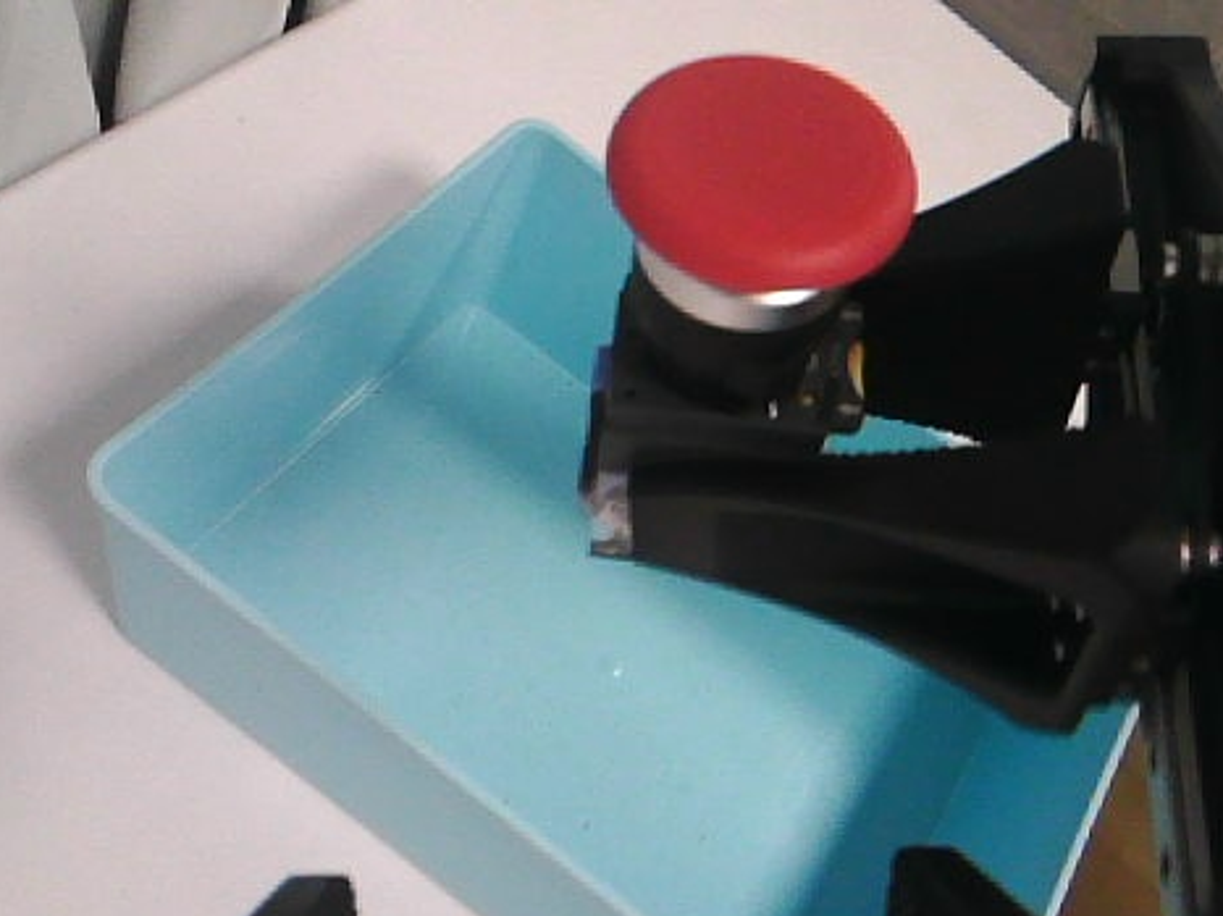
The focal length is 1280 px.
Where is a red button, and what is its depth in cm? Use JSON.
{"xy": [757, 169], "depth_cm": 15.2}
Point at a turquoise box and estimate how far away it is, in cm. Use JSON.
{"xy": [660, 772], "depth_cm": 49.4}
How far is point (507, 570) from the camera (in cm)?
50.9
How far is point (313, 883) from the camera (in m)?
0.103
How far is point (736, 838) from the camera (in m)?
0.494
